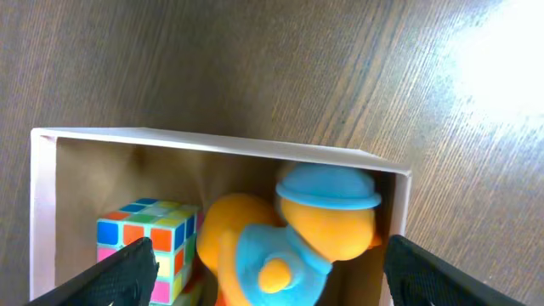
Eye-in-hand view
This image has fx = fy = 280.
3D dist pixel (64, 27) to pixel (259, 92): 182mm.
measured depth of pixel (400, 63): 214mm.
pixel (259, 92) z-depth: 227mm.
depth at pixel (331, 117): 223mm.
